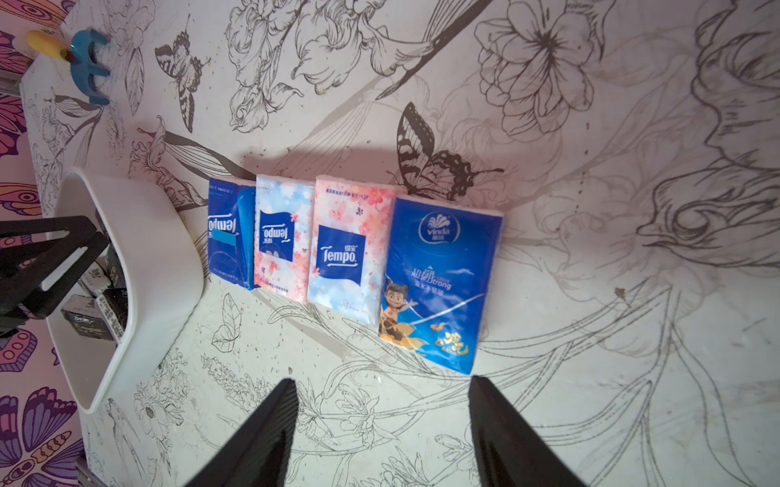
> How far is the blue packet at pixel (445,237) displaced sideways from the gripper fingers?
2.8 cm right
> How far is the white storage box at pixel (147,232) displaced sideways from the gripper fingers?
20.9 cm left
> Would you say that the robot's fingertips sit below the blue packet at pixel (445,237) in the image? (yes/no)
yes
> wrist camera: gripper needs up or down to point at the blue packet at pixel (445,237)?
up
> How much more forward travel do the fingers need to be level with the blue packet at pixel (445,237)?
approximately 5.4 cm
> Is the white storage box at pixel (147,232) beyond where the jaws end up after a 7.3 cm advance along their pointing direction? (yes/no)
yes
